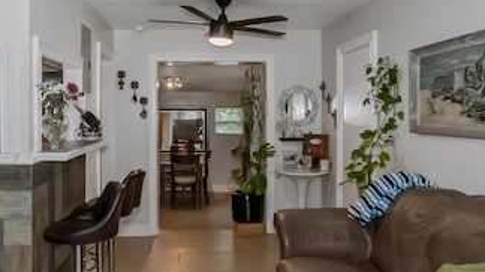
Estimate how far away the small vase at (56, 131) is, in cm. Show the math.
Opposite edges: (53, 116), (53, 150)
Physical size ≈ 20.5 cm
Size in pixels = 150 - 116 = 34 px
Focal length ≈ 490 px
Distance from the camera = focal length · physical size / size in pixels = 490 · 20.5 / 34 = 295.4 cm
